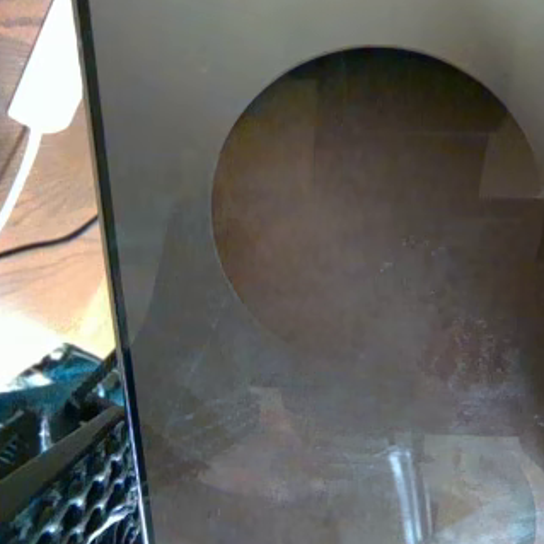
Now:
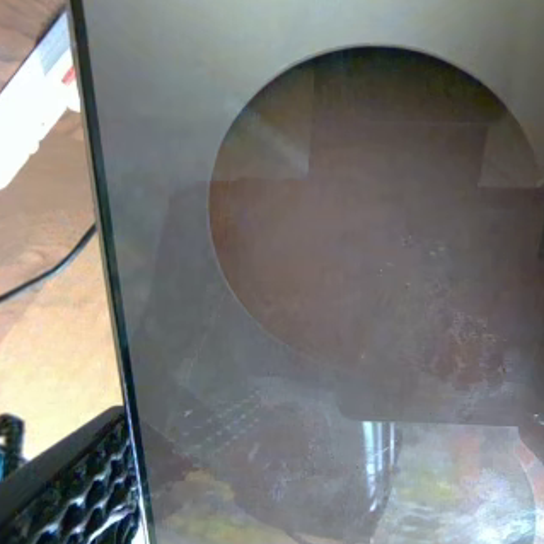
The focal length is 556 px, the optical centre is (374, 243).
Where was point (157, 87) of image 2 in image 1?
moved
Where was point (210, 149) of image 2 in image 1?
moved
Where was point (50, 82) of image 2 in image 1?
hidden
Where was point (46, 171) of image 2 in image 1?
hidden
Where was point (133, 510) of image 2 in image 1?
moved
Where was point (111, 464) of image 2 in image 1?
on the gripper
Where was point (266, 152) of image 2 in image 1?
moved
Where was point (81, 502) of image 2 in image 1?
on the gripper
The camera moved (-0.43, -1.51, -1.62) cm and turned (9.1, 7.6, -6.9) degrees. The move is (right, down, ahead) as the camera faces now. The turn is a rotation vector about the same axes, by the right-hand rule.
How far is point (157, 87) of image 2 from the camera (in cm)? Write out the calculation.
In image 1: it moved, so can't triangulate
Depth ≈ 7.2 cm
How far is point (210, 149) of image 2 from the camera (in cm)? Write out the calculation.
In image 1: it moved, so can't triangulate
Depth ≈ 7.5 cm
